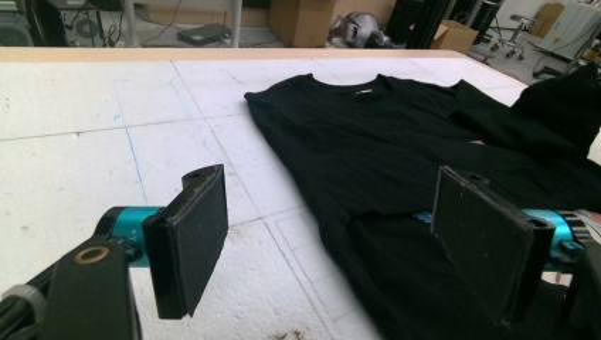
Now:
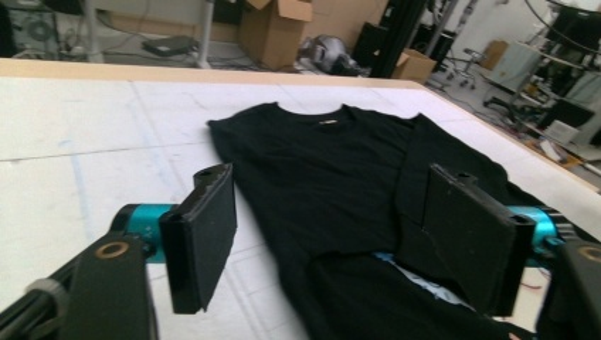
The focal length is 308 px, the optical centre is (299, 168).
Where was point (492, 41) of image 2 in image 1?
[544, 5]
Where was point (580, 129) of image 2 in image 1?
out of view
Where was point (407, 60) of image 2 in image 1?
[445, 32]
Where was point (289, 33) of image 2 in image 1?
[320, 12]
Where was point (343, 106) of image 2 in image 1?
[379, 77]
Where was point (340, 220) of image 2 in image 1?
[380, 183]
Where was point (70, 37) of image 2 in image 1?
[113, 33]
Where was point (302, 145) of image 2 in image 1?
[338, 114]
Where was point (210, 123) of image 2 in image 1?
[247, 96]
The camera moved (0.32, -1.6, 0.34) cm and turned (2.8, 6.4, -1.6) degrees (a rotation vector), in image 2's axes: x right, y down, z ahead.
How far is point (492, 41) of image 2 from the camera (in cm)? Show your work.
Same point in image 1: (544, 5)
Lens distortion: small
With the camera's turn undone = (544, 5) rotated by (-2.8, -6.4, 1.6) degrees = (491, 41)
Disparity in x = 491 - 492 = -1 px, too small to triangulate
Depth by eye ≈ 388.6 cm
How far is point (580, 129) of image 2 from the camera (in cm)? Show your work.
Same point in image 1: out of view, so can't triangulate
Depth by eye ≈ 271.5 cm
